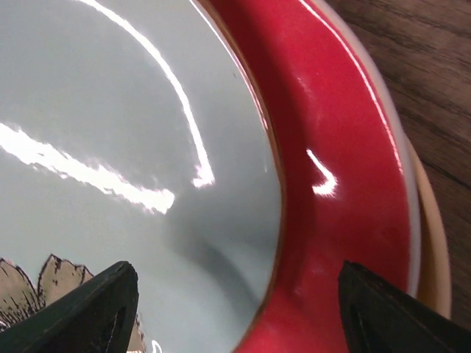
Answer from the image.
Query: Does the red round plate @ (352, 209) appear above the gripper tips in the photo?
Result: yes
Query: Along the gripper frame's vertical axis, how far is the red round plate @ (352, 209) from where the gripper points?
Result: 2.4 cm up
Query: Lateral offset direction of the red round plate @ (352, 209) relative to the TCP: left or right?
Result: right
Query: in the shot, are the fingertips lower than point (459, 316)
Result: no
